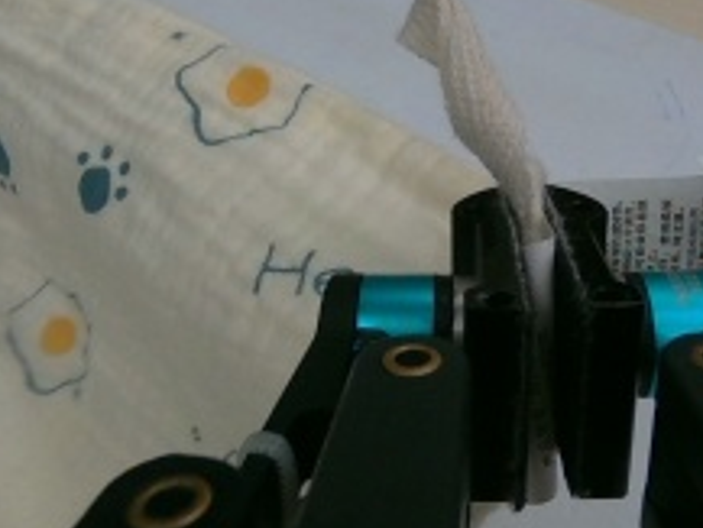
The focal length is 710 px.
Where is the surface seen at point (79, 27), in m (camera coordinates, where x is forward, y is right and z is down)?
(0.177, -0.065, -0.057)

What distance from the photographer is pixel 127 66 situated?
17.1cm

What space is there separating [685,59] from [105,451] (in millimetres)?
221

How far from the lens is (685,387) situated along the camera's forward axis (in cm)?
6.2

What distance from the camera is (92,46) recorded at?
0.573 ft

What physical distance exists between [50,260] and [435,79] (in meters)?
0.14

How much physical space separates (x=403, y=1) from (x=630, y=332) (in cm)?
23.5

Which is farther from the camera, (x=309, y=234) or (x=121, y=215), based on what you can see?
(x=121, y=215)

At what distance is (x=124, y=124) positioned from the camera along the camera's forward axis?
169 mm

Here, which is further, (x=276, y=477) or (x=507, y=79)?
(x=507, y=79)

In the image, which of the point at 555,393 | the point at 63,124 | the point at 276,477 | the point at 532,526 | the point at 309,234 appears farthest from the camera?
the point at 63,124

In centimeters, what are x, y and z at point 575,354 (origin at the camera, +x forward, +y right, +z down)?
(7.7, 2.5, 1.0)

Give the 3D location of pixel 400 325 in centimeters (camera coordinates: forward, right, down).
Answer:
(7.9, 0.6, 0.7)

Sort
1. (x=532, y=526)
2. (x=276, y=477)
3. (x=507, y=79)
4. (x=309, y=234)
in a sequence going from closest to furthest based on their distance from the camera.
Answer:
(x=276, y=477) → (x=309, y=234) → (x=532, y=526) → (x=507, y=79)

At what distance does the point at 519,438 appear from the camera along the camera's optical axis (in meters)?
0.08

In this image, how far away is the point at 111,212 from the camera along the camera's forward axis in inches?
6.77

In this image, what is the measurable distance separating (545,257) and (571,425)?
0.02m

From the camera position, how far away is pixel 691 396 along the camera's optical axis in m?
0.06

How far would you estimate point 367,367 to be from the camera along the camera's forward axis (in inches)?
2.65

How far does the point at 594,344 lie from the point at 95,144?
0.446 feet

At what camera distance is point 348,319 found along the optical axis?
0.08 meters

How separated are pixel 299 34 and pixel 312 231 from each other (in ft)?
0.58
